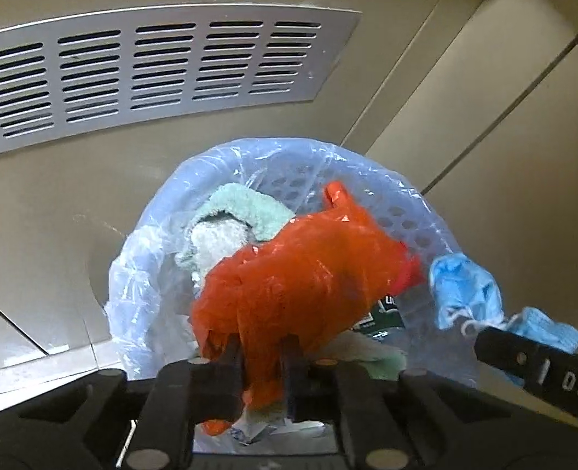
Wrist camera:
Q1. Looking at this photo, what's the depth of the surface at column 214, row 137 (meters)? Number only.
A1. 0.275

Q2. How far back from the lens is the surface at column 180, row 70 (meters)? Number only.
A2. 0.204

Q3. ok so the surface at column 549, row 332 and the surface at column 520, row 308, which one is further away from the camera in this shot
A3. surface at column 520, row 308

Q4. Distance of the surface at column 223, row 189 from the lens (meters)? Number only.
A4. 0.249

Q5. Distance from camera: which is greater, the surface at column 554, row 84 or the surface at column 214, row 400?
A5. surface at column 554, row 84

